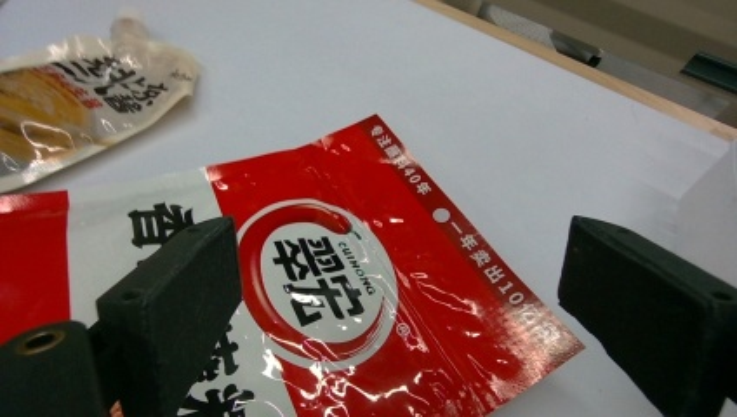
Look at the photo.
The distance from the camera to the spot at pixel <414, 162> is 20 cm.
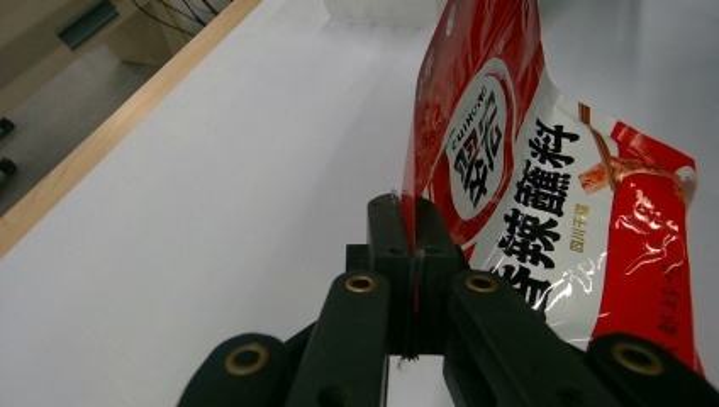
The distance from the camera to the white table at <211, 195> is 29 cm.
